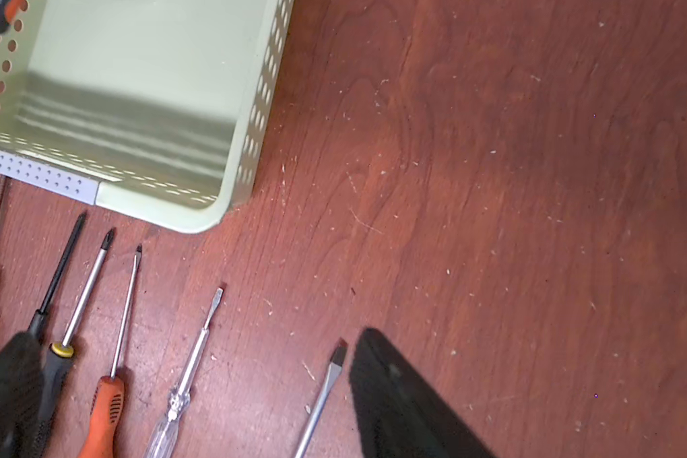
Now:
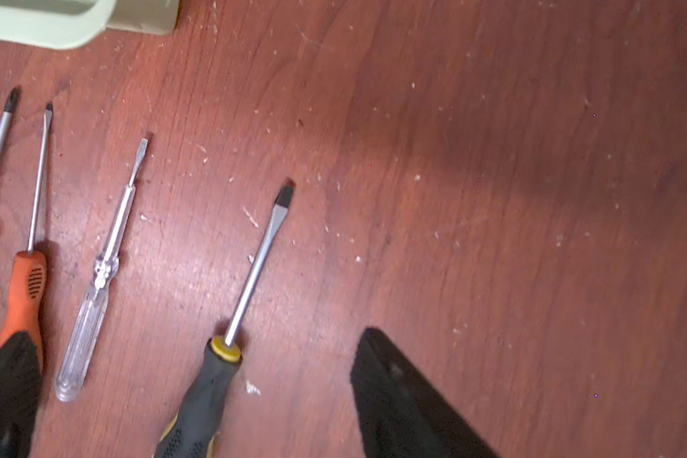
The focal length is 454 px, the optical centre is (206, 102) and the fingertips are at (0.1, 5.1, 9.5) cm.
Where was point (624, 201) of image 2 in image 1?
[631, 396]
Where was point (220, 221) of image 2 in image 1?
[281, 371]
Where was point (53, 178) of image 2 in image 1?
[136, 312]
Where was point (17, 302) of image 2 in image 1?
[99, 425]
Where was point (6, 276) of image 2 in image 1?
[86, 397]
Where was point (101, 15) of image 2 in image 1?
[218, 213]
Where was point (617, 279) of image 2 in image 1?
out of view
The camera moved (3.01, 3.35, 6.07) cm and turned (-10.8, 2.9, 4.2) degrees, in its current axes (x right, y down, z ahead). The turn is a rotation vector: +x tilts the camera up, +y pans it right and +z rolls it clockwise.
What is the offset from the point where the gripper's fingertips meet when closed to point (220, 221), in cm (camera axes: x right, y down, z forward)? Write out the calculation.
Match in image 1: (281, 371)
Lens distortion: small
With the camera's turn undone = (281, 371) rotated by (10.8, -2.9, -4.2) degrees = (267, 260)
Disparity in x = 267 - 220 = 47 px
Pixels from centre = 267 - 206 = 61 px
Depth = (focal length * move right - pixels from centre * move ahead) / disparity = (454 * 3.01 - 61 * 6.07) / 47 = (1366.54 - 370.27) / 47 = 996.27 / 47 = 21.2 cm
Right of the camera ≈ 0.7 cm
Down from the camera ≈ 5.2 cm
Offset = (right, down, depth) - fingertips = (0.7, 5.2, 21.2) - (0.1, 5.1, 9.5) = (0.6, 0.1, 11.7) cm
Is that point where the fingertips would close? no
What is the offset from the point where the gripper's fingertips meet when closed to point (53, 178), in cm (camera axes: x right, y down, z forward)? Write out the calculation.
Match in image 1: (136, 312)
Lens distortion: small
With the camera's turn undone = (136, 312) rotated by (10.8, -2.9, -4.2) degrees = (129, 222)
Disparity in x = 129 - 53 = 76 px
Pixels from centre = 129 - 206 = -77 px
Depth = (focal length * move right - pixels from centre * move ahead) / disparity = (454 * 3.01 - (-77) * 6.07) / 76 = (1366.54 - (-467.39)) / 76 = 1833.93 / 76 = 24.1 cm
Right of the camera ≈ -8.1 cm
Down from the camera ≈ 3.7 cm
Offset = (right, down, depth) - fingertips = (-8.1, 3.7, 24.1) - (0.1, 5.1, 9.5) = (-8.2, -1.4, 14.6) cm
Is that point where the fingertips would close? no
